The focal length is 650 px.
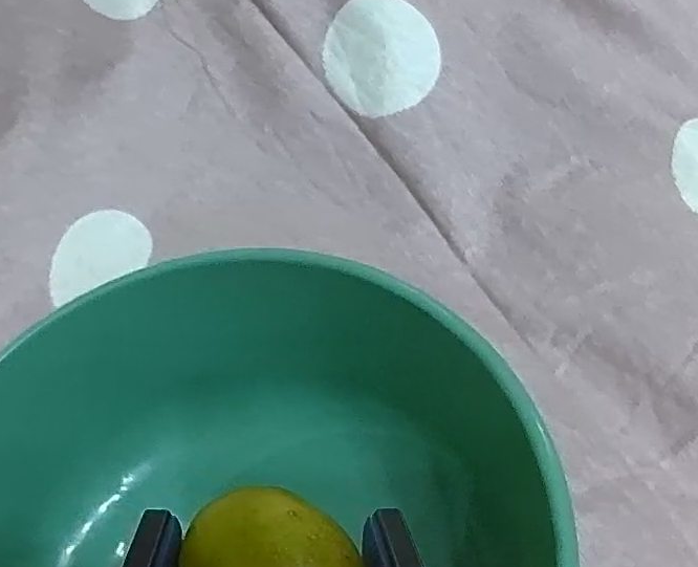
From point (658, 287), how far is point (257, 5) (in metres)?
0.258

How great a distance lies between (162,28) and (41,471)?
0.896 ft

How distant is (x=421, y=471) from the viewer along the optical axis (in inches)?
8.22

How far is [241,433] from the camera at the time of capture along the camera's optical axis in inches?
9.22

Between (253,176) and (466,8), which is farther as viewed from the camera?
(253,176)

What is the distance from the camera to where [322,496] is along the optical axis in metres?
0.218

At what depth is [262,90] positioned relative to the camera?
353mm

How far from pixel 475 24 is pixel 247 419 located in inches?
9.01

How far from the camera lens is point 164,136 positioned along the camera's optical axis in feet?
1.185

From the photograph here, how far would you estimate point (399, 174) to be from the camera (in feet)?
1.074

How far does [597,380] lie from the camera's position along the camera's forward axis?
245mm

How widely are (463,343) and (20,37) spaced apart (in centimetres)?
31.6

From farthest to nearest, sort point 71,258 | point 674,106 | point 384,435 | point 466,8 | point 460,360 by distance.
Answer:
point 71,258, point 466,8, point 674,106, point 384,435, point 460,360

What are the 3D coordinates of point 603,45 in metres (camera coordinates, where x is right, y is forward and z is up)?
(0.131, 0.298, 0.123)

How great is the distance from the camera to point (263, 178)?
0.350 meters

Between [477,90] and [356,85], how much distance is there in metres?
0.064

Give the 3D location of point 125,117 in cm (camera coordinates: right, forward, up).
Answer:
(-13.0, 36.0, 10.1)

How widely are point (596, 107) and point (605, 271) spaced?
3.41 inches

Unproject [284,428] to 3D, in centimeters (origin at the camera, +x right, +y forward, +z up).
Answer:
(-2.3, 23.2, -5.3)

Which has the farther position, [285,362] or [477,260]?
[477,260]

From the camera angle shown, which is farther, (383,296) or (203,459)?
(203,459)

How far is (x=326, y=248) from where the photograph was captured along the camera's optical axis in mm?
324

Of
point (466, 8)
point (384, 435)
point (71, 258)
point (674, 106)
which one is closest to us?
point (384, 435)
